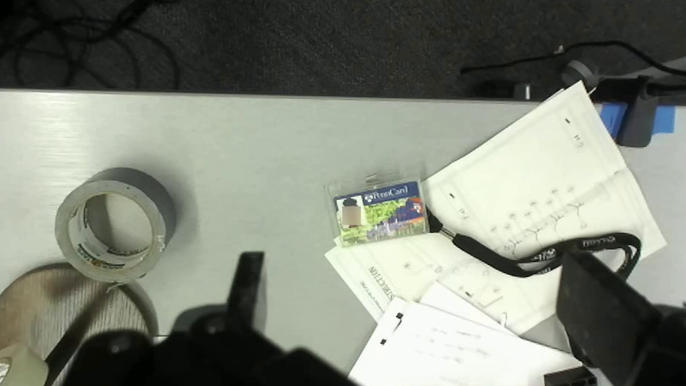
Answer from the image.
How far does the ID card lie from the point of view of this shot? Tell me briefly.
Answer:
The ID card appears at a camera distance of 55.3 centimetres.
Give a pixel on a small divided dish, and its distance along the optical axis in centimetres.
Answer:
This image doesn't seem to have a small divided dish in it.
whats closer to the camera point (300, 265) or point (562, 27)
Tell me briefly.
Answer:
Point (300, 265) and point (562, 27) differ in depth, and the closer of them is point (300, 265).
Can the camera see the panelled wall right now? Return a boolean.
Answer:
False
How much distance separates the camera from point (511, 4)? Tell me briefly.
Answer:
The range from the camera to point (511, 4) is 128.4 centimetres.
